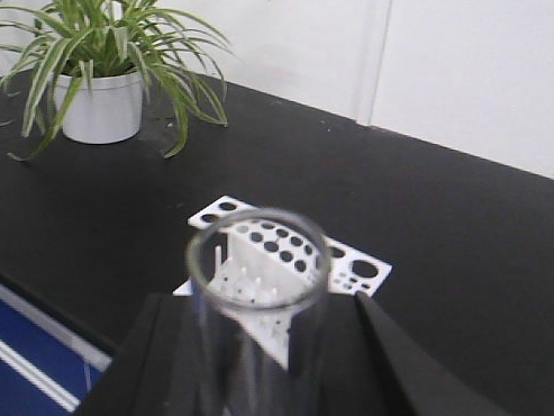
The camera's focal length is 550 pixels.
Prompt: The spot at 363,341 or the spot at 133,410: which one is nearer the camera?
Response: the spot at 133,410

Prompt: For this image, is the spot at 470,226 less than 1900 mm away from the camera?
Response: yep

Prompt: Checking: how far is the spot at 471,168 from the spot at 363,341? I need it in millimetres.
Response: approx. 976 mm

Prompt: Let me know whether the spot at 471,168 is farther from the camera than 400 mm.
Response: yep

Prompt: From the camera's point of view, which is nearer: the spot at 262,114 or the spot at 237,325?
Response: the spot at 237,325

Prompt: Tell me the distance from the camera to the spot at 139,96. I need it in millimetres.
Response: approx. 987 mm

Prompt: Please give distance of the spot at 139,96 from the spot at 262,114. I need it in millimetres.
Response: approx. 275 mm

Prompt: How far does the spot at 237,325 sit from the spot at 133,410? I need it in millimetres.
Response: approx. 20 mm

